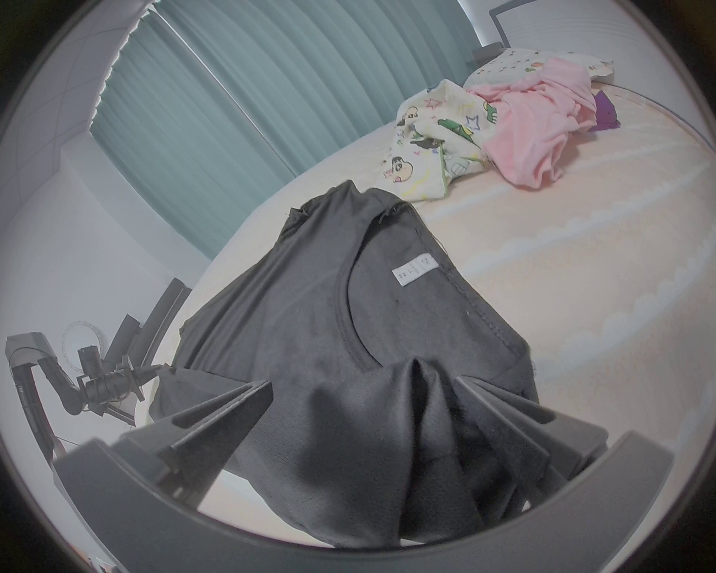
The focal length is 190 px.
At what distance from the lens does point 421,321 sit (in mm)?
115

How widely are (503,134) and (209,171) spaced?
2226 millimetres

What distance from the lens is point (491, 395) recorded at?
0.202 ft

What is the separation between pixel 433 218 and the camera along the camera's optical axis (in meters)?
0.172

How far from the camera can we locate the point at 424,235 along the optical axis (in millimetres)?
159

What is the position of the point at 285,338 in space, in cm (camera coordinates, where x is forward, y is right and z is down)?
(16.8, -6.6, 4.7)

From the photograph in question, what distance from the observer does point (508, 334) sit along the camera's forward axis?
0.276 feet

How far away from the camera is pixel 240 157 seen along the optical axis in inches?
52.39

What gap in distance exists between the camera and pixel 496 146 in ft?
0.456

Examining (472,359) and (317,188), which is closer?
(472,359)

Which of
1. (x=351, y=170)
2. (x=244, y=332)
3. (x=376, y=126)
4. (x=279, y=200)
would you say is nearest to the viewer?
(x=244, y=332)

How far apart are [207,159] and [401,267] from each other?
216.2 centimetres

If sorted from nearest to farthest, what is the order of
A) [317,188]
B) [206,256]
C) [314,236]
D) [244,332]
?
[244,332], [314,236], [317,188], [206,256]

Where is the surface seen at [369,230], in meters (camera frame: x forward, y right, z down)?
(0.197, 0.012, -0.058)

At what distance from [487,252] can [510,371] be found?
83mm

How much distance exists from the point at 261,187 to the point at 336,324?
1916 millimetres

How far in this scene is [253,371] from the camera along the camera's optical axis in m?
0.160

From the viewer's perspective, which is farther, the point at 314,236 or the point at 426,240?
the point at 314,236

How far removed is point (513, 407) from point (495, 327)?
47 millimetres

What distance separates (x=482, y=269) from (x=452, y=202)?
0.300ft

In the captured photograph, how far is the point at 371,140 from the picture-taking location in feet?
2.225

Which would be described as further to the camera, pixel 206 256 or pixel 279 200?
pixel 206 256

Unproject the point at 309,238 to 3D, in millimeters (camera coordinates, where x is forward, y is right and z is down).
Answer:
(268, -69, -68)
